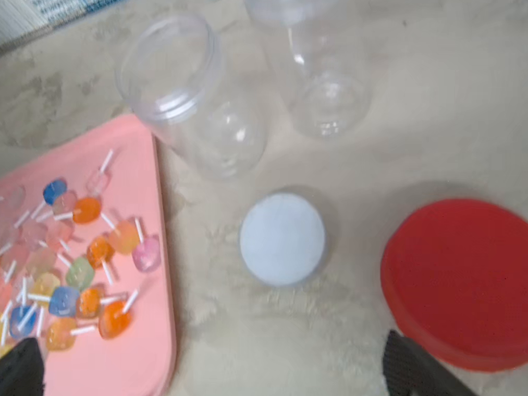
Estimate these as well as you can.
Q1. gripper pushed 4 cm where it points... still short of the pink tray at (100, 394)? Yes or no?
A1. Yes.

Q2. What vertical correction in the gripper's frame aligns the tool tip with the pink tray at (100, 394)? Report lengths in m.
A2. 0.142 m down.

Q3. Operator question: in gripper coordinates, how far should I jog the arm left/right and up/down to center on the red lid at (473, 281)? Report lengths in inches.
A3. 4.4 in to the right and 1.0 in down.

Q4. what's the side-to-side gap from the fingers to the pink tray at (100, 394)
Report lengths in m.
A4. 0.077 m to the left.

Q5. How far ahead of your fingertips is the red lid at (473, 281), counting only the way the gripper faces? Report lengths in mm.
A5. 55 mm.

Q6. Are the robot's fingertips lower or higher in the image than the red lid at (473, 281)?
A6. Lower.

